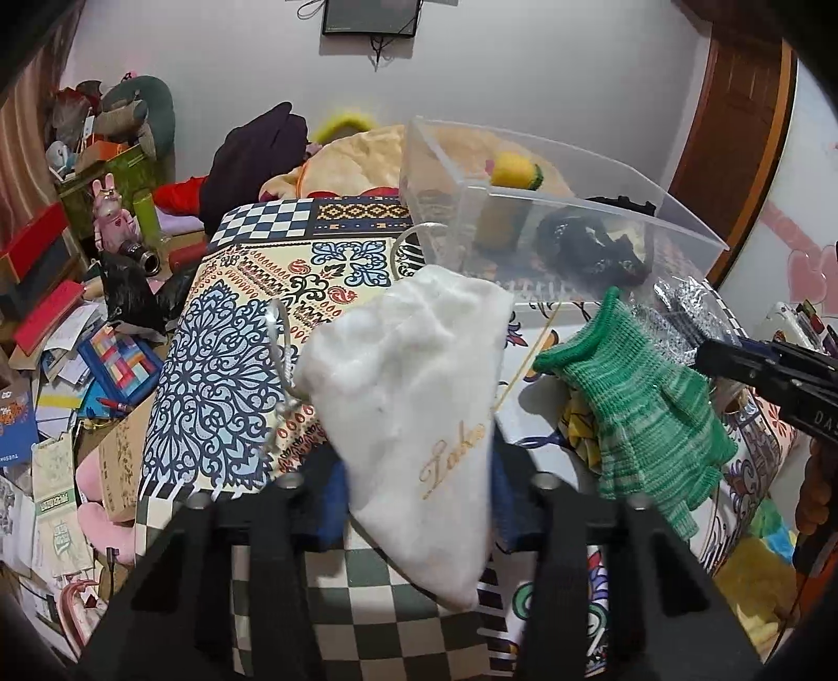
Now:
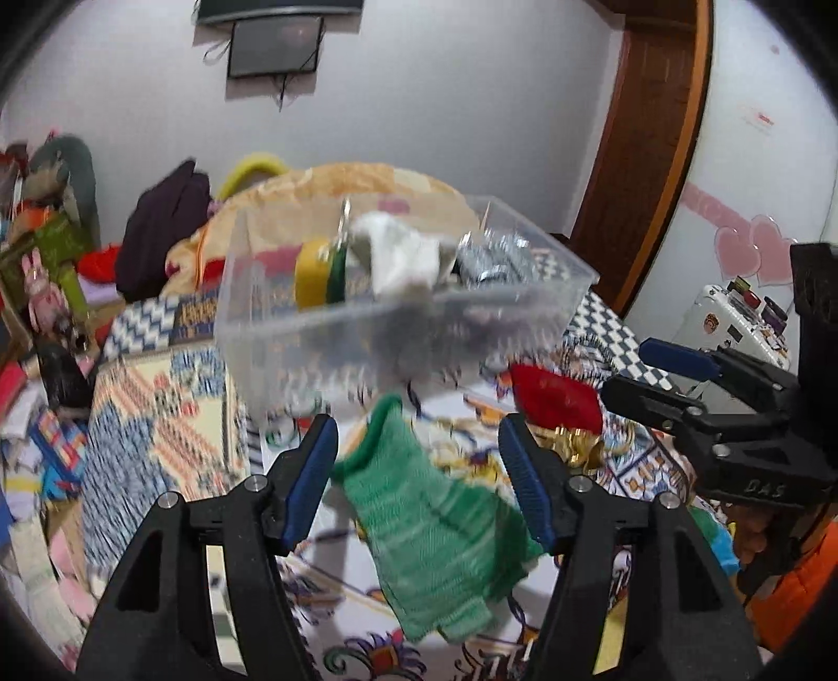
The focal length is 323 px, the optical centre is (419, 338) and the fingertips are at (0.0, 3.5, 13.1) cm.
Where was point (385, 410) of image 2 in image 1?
[612, 300]
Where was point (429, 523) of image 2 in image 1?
[663, 411]
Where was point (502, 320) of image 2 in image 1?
[661, 264]
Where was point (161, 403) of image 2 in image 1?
[298, 287]
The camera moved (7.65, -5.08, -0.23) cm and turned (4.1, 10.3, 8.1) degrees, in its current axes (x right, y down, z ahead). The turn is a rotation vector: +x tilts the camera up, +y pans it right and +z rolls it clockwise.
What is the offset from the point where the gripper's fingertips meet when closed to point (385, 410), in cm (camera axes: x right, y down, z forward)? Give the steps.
Same point in image 1: (612, 300)
Lens distortion: too large to triangulate
Depth ≈ 14.5 cm
Right of the camera = (x - centre x) · depth / focal length = (385 - 419) · 14.5 / 323 = -1.5 cm
Down from the camera = (y - centre y) · depth / focal length = (410 - 338) · 14.5 / 323 = 3.2 cm
Offset = (right, down, depth) - fingertips = (-1.5, 3.2, 14.5) - (0.0, 3.5, 13.1) = (-1.5, -0.3, 1.4) cm
Between the fingers? maybe
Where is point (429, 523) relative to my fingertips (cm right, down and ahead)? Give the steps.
Same point in image 1: (663, 411)
Lens distortion: too large to triangulate
Depth ≈ 11.4 cm
Right of the camera ≈ 0.4 cm
Down from the camera ≈ 7.4 cm
Offset = (right, down, depth) - fingertips = (0.4, 7.4, 11.4) - (0.0, 3.5, 13.1) = (0.4, 3.9, -1.7) cm
Between the fingers? no
